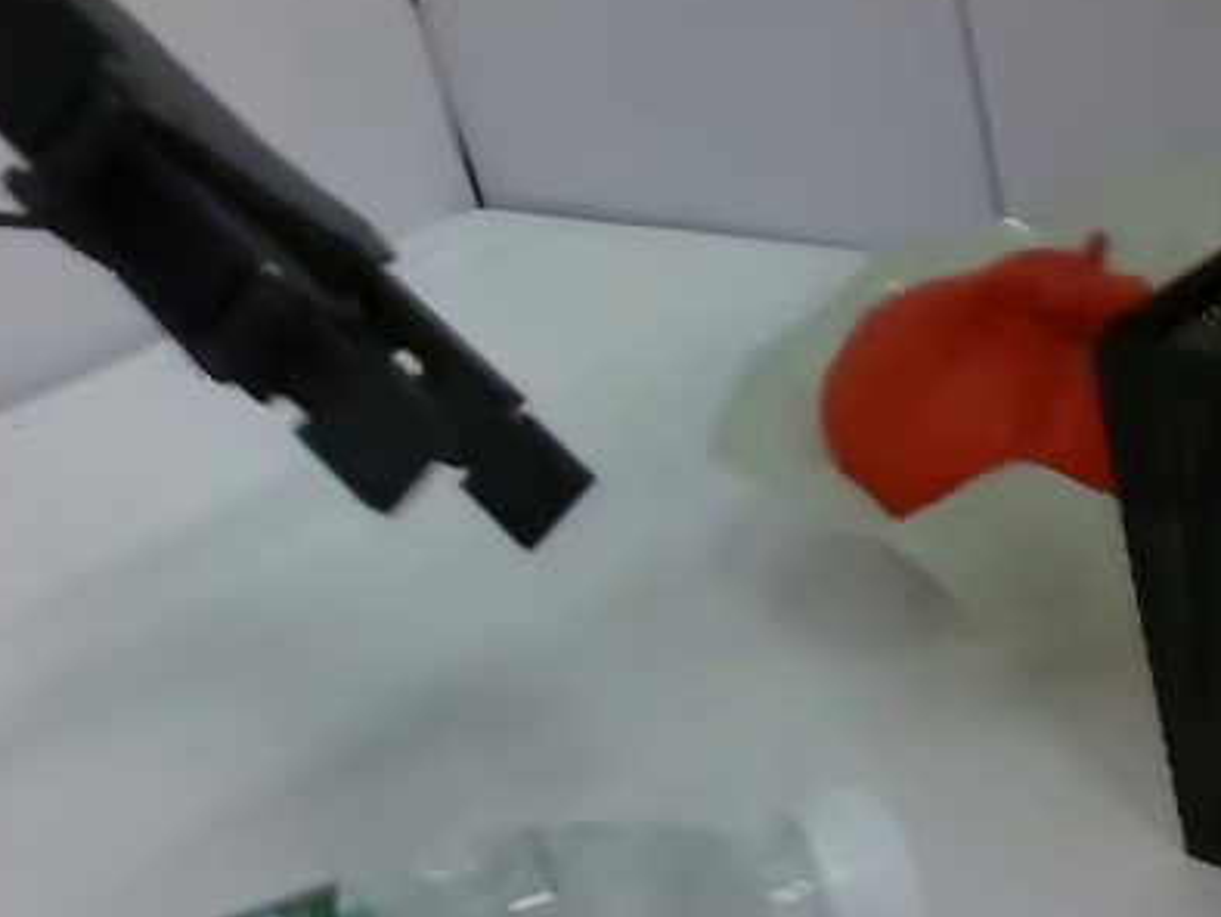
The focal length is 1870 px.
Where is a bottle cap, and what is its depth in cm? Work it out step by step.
Position in the image: (866, 859)
Endpoints: (828, 898), (917, 869)
Size in pixels = √((917 − 828)² + (898 − 869)²) = 94 px
True size ≈ 1.7 cm
Distance = focal length × true size ÷ size in pixels = 1870 × 1.7 ÷ 94 = 33.8 cm
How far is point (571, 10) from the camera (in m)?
0.838
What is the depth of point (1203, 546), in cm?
31.7
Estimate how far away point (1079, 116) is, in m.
0.620
